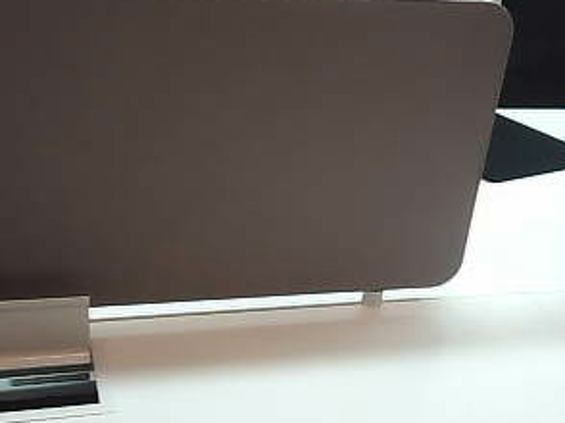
Prompt: Which one is more in the foreground, pixel (193, 360) or pixel (554, 297)? Reply in plain English.
Response: Depth-wise, of pixel (193, 360) and pixel (554, 297), the nearer is pixel (193, 360).

Prompt: I'm wondering how far pixel (387, 74) is from pixel (343, 420). Reply in plain English.
Response: Pixel (343, 420) and pixel (387, 74) sit about 33.3 cm from each other.

Prompt: Estimate the camera's range to pixel (442, 195). Reply in plain English.
Response: The depth of pixel (442, 195) is 93.5 cm.

